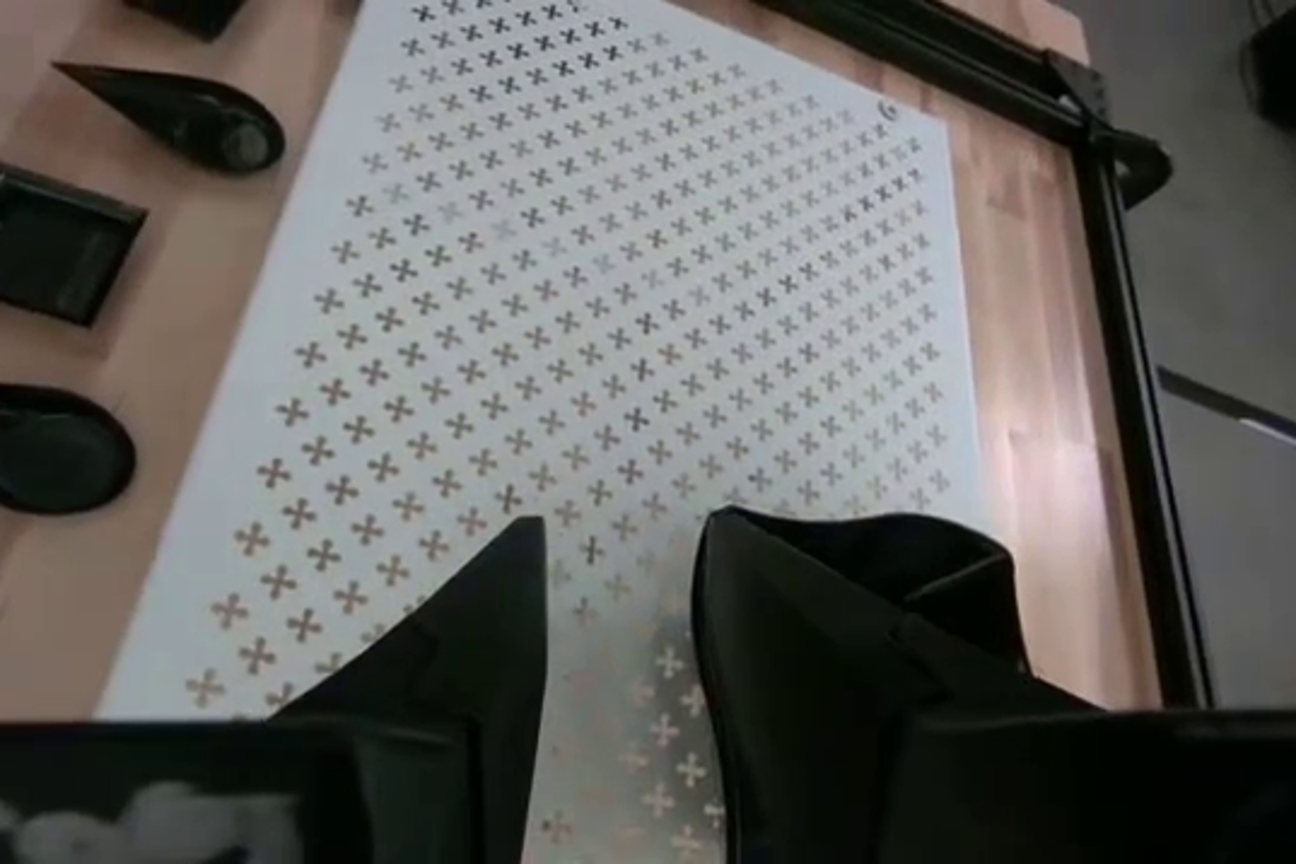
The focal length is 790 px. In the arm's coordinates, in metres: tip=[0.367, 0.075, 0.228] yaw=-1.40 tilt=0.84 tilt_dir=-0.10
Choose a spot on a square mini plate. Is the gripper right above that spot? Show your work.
Square mini plate: pixel (34, 247)
Where the gripper would land: (512, 657)
Offset right in the image ≈ -0.181 m
Offset up in the image ≈ 0.175 m
Image right, in the arm's axes = (cos(yaw), sin(yaw)) = (cos(-1.40), sin(-1.40)) = (0.170, -0.985)
Image up, in the arm's axes = (-sin(yaw), cos(yaw)) = (0.985, 0.170)
Move = offset right * image right + offset up * image up = -0.181 * (0.170, -0.985) + 0.175 * (0.985, 0.170) = (0.142, 0.208) m
New position = tip + move = (0.367, 0.075) + (0.142, 0.208) = (0.509, 0.283) m
Length of the move = sqrt(0.142^2 + 0.208^2) = 0.252 m
Lined up (within 0.02 m)? 0.252 >= 0.02, so no
